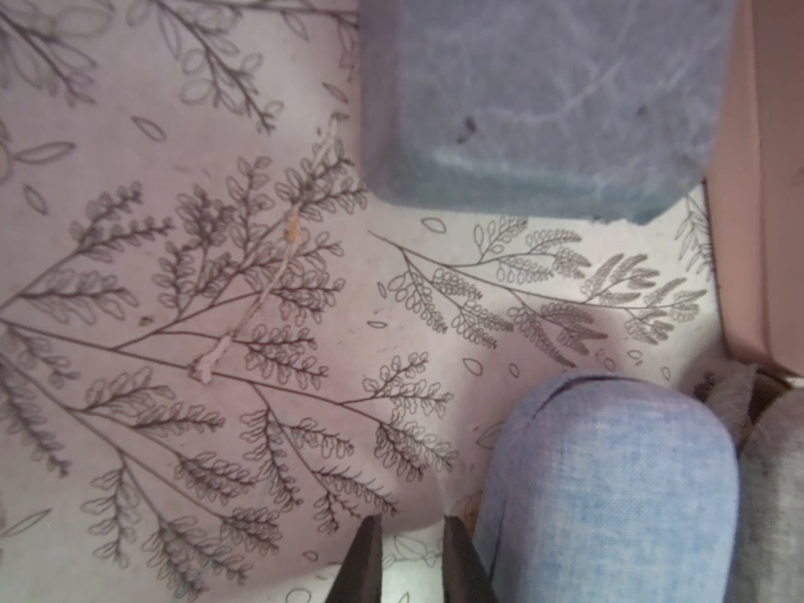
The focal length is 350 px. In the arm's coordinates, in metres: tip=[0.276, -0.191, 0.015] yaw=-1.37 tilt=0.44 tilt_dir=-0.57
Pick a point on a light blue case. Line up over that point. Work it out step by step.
Light blue case: pixel (608, 494)
Going straight down, the gripper lands at: (417, 513)
Offset right in the picture ~ 0.033 m
Offset up in the picture ~ 0.019 m
Picture right, in the arm's axes = (cos(yaw), sin(yaw)) = (cos(-1.37), sin(-1.37)) = (0.199, -0.980)
Picture up, in the arm's axes = (-sin(yaw), cos(yaw)) = (0.980, 0.199)
Move = offset right * picture right + offset up * picture up = 0.033 * (0.199, -0.980) + 0.019 * (0.980, 0.199) = (0.025, -0.029) m
New position = tip + move = (0.276, -0.191) + (0.025, -0.029) = (0.301, -0.220) m
Length of the move = sqrt(0.025**2 + (-0.029)**2) = 0.038 m
Lined up before the move (within 0.02 m)? 0.038 >= 0.02, so no
